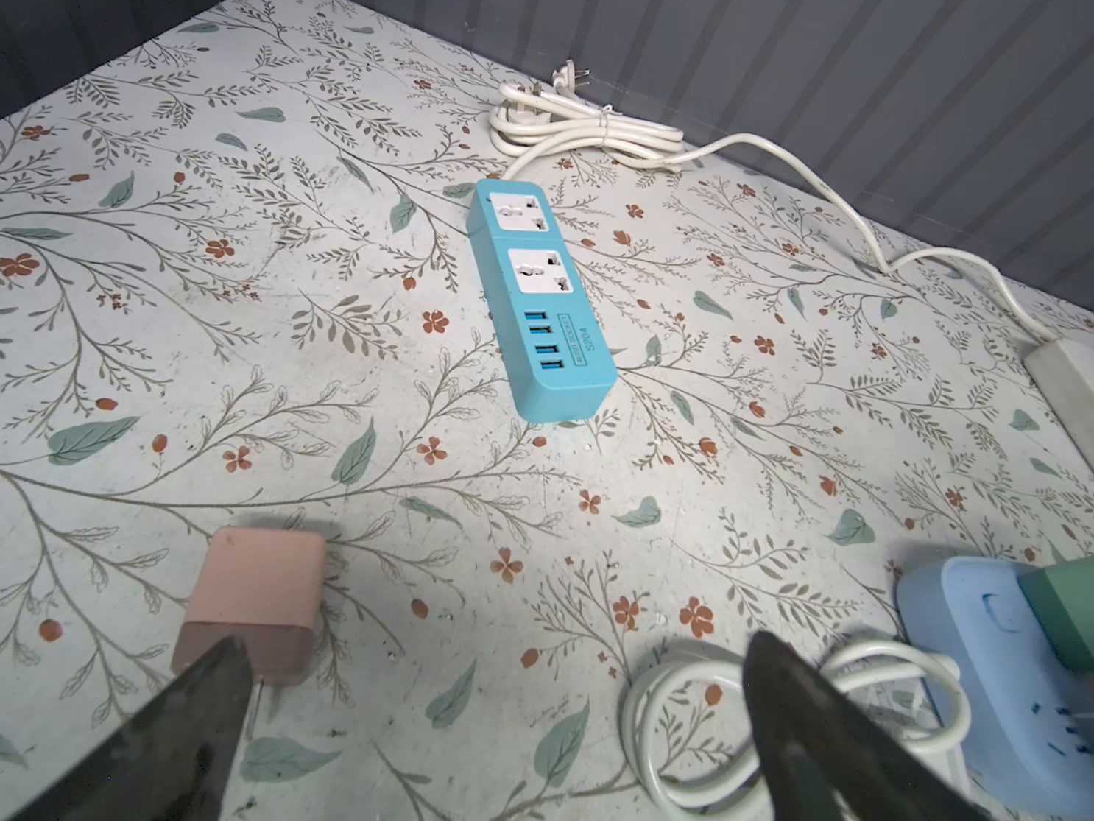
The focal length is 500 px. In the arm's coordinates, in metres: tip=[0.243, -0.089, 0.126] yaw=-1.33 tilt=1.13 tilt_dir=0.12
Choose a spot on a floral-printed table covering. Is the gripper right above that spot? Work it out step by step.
Floral-printed table covering: pixel (143, 328)
Where the gripper would land: (415, 725)
Gap right in the image ≈ -0.149 m
Gap up in the image ≈ 0.153 m
Image right, in the arm's axes = (cos(yaw), sin(yaw)) = (cos(-1.33), sin(-1.33)) = (0.238, -0.971)
Image up, in the arm's axes = (-sin(yaw), cos(yaw)) = (0.971, 0.238)
Move = gap right × image right + gap up × image up = -0.149 × (0.238, -0.971) + 0.153 × (0.971, 0.238) = (0.113, 0.181) m
Goal = tip + move = (0.243, -0.089) + (0.113, 0.181) = (0.356, 0.092) m
Length of the move = √(0.113² + 0.181²) = 0.213 m
Lined up (within 0.02 m)? 0.213 ≥ 0.02, so no
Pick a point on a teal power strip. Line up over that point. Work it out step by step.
Teal power strip: pixel (561, 368)
Where the gripper would land: (415, 725)
Gap right in the image ≈ 0.059 m
Gap up in the image ≈ 0.142 m
Image right, in the arm's axes = (cos(yaw), sin(yaw)) = (cos(-1.33), sin(-1.33)) = (0.238, -0.971)
Image up, in the arm's axes = (-sin(yaw), cos(yaw)) = (0.971, 0.238)
Move = gap right × image right + gap up × image up = 0.059 × (0.238, -0.971) + 0.142 × (0.971, 0.238) = (0.152, -0.023) m
Goal = tip + move = (0.243, -0.089) + (0.152, -0.023) = (0.395, -0.112) m
Length of the move = √(0.152² + (-0.023)²) = 0.154 m
Already lined up (within 0.02 m)? 0.154 ≥ 0.02, so no
